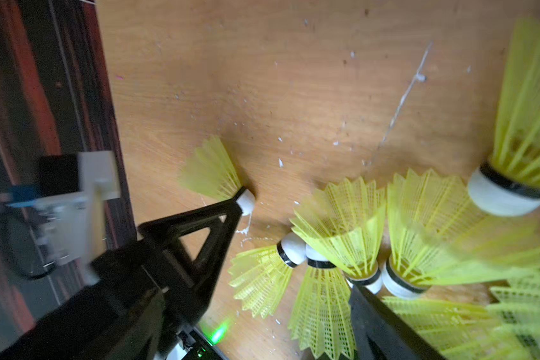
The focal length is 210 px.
[INFO] the neon yellow-green shuttlecock near x=335, y=236 lateral position vs fingertips: 57 millimeters right
[INFO] the neon yellow-green shuttlecock near x=335, y=236 forward separation from the jaw tips along the tool axis: 50 millimeters
